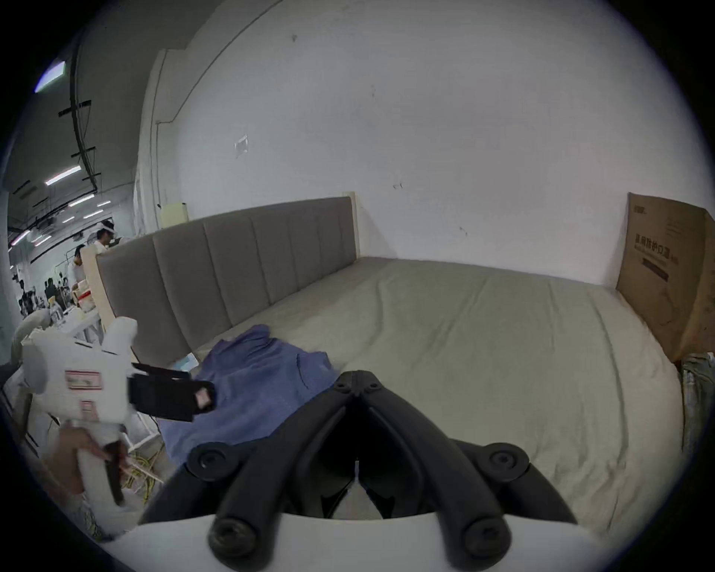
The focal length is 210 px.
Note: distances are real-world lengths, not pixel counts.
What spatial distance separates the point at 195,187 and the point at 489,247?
339.3cm

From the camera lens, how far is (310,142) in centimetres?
112.3

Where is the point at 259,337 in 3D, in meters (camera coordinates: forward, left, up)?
(0.506, 0.256, -0.135)

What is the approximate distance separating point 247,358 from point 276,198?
1.348 metres

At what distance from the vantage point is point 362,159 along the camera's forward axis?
101.5 centimetres

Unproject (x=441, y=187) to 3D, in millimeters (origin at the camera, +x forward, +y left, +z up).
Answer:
(881, -398, 467)

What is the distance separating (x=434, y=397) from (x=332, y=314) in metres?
0.386

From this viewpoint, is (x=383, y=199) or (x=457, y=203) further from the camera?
(x=383, y=199)

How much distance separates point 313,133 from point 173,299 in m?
1.208

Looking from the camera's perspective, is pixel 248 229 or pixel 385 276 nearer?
pixel 248 229

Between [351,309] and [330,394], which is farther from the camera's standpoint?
[351,309]

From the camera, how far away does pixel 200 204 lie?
2.225m

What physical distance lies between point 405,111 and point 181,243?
1.091m

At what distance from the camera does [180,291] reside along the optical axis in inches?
17.39

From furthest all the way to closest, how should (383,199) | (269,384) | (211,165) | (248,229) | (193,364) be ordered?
(211,165), (383,199), (248,229), (193,364), (269,384)

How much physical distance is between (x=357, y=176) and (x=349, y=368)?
3.341ft

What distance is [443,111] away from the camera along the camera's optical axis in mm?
709

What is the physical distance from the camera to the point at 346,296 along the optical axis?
2.408ft

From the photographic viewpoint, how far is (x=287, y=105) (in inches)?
42.35

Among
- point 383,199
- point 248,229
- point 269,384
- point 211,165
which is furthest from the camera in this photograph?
point 211,165

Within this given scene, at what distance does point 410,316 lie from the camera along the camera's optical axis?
571mm

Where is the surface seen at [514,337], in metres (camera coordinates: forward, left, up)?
(0.418, -0.384, -0.124)

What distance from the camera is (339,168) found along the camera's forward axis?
3.624 ft
